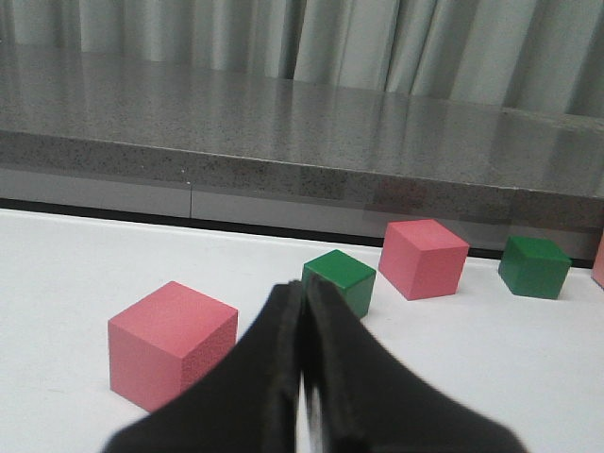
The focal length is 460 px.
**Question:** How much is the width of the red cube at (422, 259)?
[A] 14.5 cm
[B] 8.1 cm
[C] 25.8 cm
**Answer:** B

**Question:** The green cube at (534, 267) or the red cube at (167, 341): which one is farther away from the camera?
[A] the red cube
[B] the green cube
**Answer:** B

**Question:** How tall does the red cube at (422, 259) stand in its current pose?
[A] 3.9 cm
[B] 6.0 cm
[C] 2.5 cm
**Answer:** B

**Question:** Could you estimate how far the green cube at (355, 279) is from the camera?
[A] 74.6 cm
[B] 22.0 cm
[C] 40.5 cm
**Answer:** C

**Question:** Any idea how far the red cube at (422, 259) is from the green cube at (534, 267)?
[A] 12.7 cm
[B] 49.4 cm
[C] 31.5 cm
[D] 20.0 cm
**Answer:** A

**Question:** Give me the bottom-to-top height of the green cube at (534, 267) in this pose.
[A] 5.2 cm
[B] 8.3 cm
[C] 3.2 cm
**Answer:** A

